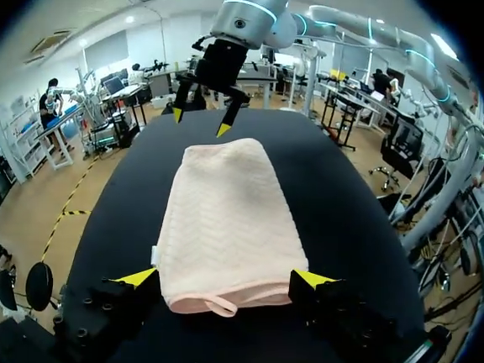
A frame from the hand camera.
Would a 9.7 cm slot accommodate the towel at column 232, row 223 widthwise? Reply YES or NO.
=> NO.
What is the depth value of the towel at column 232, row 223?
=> Somewhere near 27.2 cm.
